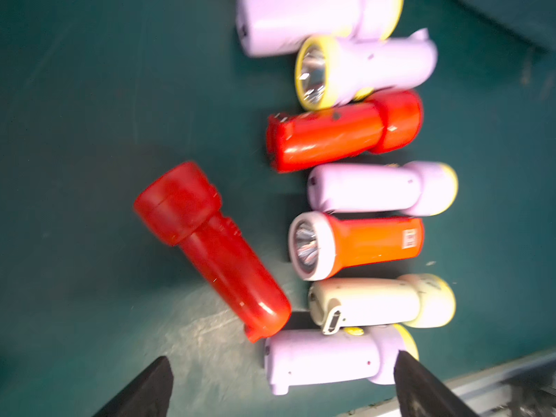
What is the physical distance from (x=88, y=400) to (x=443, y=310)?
27.9 cm

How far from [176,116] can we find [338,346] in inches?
8.03

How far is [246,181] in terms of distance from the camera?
0.623 feet

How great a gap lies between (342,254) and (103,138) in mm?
181

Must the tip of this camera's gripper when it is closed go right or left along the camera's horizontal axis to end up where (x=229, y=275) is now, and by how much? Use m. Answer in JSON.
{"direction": "left", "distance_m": 0.032}

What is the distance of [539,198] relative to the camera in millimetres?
302

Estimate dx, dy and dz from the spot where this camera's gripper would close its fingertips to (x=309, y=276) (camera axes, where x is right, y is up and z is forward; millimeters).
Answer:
(22, 8, 76)

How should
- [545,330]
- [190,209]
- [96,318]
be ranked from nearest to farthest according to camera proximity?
[190,209], [96,318], [545,330]

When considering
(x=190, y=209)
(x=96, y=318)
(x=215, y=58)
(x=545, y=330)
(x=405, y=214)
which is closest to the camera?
(x=190, y=209)

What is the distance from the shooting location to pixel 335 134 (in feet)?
0.559

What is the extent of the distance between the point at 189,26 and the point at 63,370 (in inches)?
9.45

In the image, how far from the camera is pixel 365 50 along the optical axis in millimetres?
180

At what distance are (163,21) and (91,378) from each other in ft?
0.783

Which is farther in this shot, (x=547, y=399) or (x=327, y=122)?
(x=547, y=399)

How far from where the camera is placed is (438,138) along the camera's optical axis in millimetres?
250

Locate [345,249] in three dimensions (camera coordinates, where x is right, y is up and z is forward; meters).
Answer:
(0.050, -0.029, 0.170)

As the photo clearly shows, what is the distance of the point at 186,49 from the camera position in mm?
177

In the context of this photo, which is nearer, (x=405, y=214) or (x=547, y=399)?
(x=405, y=214)

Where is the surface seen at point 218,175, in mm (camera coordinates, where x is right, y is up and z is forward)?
(-46, 23, 183)

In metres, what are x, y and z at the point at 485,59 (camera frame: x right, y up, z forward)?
(0.237, 0.158, 0.270)

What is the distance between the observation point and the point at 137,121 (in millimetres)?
167

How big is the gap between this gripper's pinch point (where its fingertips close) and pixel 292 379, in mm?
98

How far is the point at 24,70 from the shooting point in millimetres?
149

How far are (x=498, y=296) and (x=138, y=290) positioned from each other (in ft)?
1.292

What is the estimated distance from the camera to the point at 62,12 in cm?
15.5

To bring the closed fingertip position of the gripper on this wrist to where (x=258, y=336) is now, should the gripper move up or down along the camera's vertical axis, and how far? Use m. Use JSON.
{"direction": "down", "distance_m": 0.029}

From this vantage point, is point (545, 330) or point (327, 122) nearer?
point (327, 122)
